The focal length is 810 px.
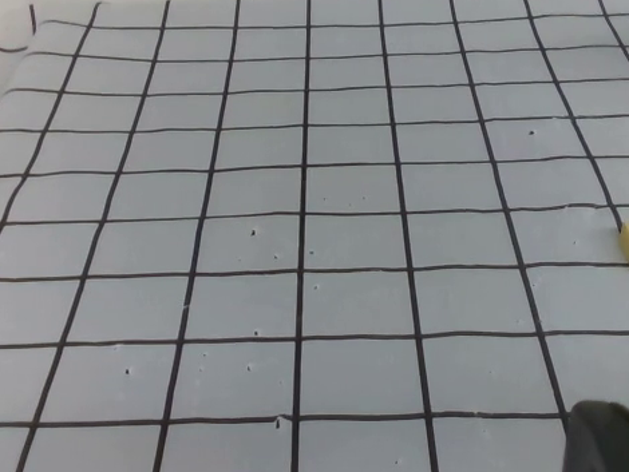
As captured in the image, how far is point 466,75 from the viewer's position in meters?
0.491

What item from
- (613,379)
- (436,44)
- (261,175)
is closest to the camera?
(613,379)

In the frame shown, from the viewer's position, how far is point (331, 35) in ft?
1.776

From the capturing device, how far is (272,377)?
1.012ft

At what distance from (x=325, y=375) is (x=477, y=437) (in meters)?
0.061

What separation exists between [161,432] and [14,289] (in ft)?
0.362

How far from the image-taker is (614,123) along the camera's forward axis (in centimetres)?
44.1

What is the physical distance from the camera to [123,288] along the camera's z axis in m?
0.352

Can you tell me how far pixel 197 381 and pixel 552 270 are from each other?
0.159 metres

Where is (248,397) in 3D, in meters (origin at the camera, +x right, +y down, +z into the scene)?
(-0.025, 0.061, 0.301)

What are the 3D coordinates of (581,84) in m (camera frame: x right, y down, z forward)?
(0.155, -0.088, 0.476)

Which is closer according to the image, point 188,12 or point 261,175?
point 261,175

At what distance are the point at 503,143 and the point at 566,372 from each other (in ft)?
0.530

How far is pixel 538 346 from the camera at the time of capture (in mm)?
316

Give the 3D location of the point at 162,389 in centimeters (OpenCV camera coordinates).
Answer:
(-5.8, 5.9, 30.6)

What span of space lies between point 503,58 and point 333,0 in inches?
5.62

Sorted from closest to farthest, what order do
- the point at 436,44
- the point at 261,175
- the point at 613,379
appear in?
the point at 613,379 < the point at 261,175 < the point at 436,44

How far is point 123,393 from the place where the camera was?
30.5 cm

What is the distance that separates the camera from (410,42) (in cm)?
52.9

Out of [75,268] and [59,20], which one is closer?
[75,268]

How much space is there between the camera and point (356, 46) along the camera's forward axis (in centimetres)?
52.7

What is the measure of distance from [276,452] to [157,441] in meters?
0.043

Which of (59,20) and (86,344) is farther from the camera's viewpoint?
(59,20)
